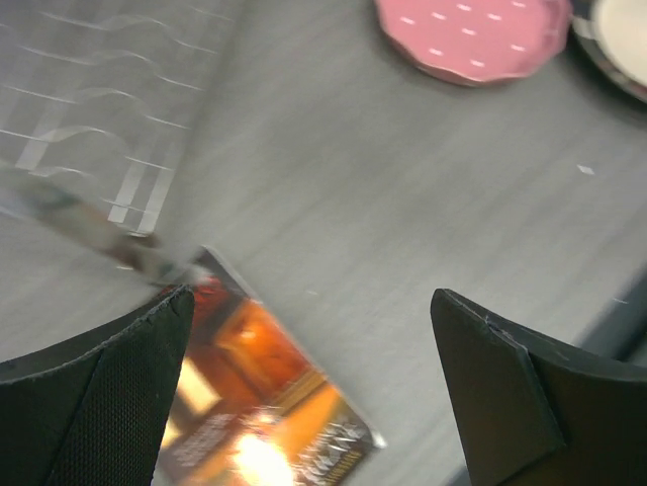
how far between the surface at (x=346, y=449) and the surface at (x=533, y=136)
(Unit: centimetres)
33
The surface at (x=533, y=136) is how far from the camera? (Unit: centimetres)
38
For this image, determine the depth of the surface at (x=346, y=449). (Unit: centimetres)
28
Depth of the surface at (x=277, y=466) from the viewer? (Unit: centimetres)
27
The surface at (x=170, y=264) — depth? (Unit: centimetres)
32
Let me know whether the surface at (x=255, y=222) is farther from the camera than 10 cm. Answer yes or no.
Yes.
